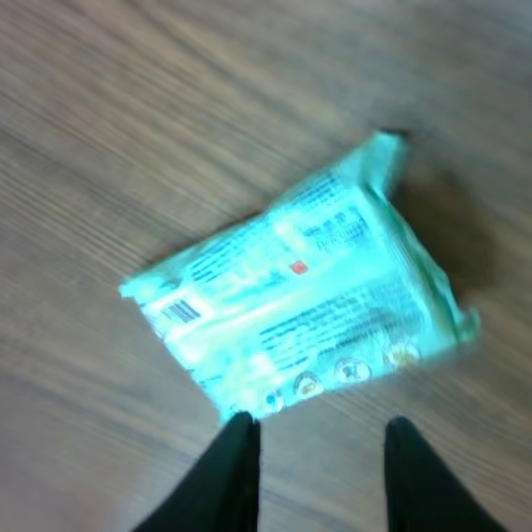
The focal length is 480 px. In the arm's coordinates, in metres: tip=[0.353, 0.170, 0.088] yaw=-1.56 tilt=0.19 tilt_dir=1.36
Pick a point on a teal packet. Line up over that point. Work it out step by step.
Teal packet: pixel (299, 305)
Spot straight below the gripper: (375, 297)
Offset right in the picture ~ -0.026 m
Offset up in the picture ~ -0.006 m
Picture right, in the arm's axes = (cos(yaw), sin(yaw)) = (cos(-1.56), sin(-1.56)) = (0.011, -1.000)
Picture up, in the arm's axes = (-sin(yaw), cos(yaw)) = (1.000, 0.011)
Move = offset right * picture right + offset up * picture up = -0.026 * (0.011, -1.000) + (-0.006) * (1.000, 0.011) = (-0.006, 0.026) m
New position = tip + move = (0.353, 0.170) + (-0.006, 0.026) = (0.347, 0.196) m
Distance to move = sqrt((-0.006)**2 + 0.026**2) = 0.027 m
Lined up before the move (within 0.02 m)? 0.027 >= 0.02, so no
